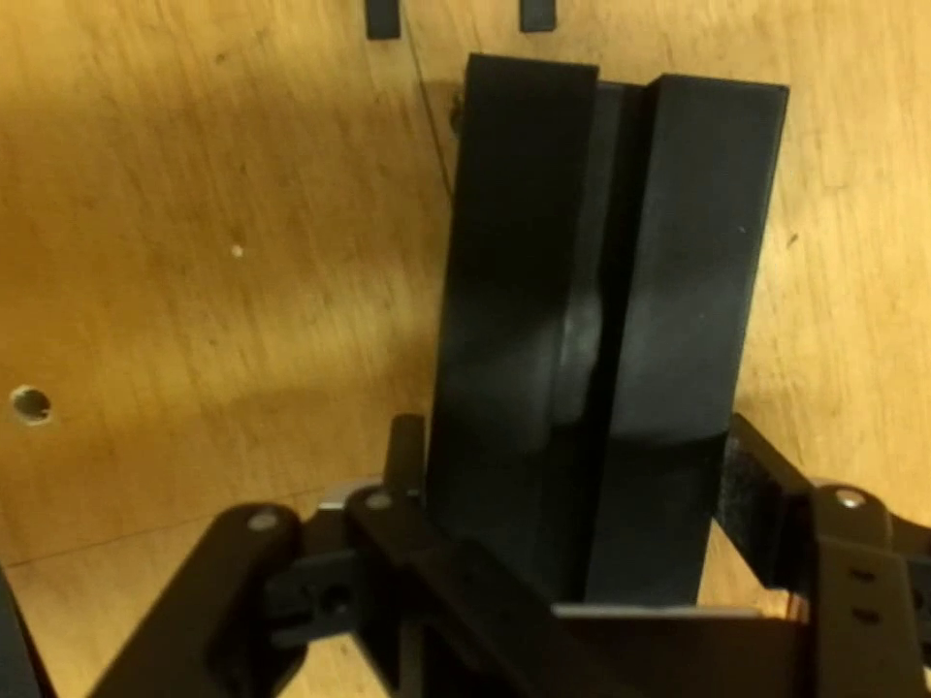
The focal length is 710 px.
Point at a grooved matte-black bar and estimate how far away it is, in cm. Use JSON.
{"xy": [716, 114], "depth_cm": 14.5}
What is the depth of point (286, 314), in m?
0.18
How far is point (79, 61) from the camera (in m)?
0.17
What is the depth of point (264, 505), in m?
0.11
